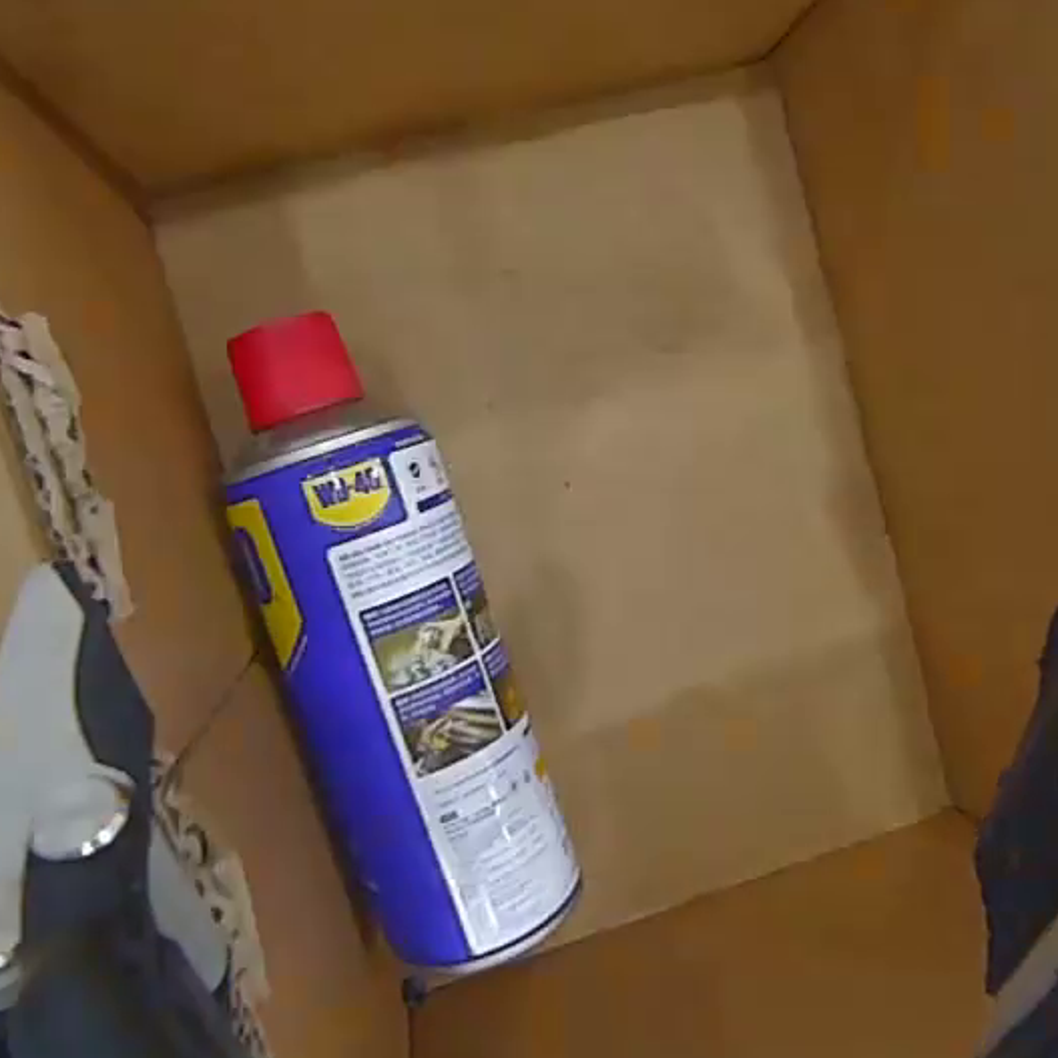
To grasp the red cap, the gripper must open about 3.1cm.
